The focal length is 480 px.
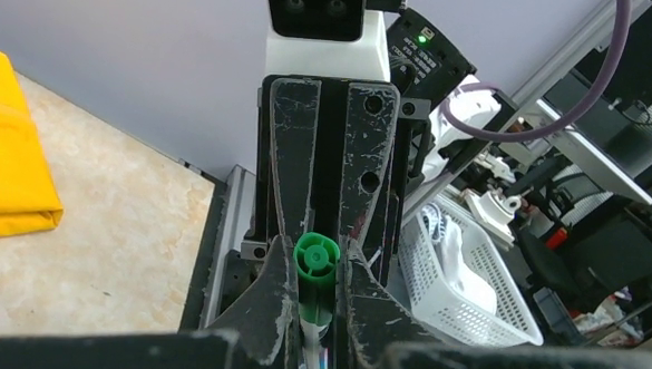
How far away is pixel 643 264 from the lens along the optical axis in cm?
329.5

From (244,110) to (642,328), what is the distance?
169.28 inches

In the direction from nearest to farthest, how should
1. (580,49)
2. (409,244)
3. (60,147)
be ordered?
(60,147), (580,49), (409,244)

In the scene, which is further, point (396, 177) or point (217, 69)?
point (217, 69)

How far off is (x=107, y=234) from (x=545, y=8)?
2.237ft

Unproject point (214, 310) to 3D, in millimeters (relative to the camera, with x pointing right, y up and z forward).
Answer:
(-135, -152, 578)

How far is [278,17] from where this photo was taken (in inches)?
8.44

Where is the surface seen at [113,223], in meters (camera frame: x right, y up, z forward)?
(-0.256, -0.047, 0.573)

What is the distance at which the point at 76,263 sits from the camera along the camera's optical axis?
501 mm

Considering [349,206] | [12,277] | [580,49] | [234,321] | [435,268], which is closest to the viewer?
[234,321]

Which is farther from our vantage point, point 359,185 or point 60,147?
point 60,147

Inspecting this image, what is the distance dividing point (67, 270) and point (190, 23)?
39.0 centimetres

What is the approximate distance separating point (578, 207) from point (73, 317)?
15.329 feet

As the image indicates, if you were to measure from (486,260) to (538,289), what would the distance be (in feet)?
9.58

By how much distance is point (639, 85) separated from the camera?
84.9 centimetres

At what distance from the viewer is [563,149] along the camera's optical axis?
1052 millimetres

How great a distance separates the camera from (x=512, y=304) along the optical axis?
963 millimetres

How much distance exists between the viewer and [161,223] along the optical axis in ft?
2.06

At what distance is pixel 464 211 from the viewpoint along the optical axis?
56.45 inches

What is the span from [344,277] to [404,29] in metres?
0.21

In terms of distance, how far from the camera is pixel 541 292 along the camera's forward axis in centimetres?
364.5

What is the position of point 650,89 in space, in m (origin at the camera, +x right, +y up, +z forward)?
(0.577, 0.169, 0.857)

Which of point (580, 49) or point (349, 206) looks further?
point (580, 49)
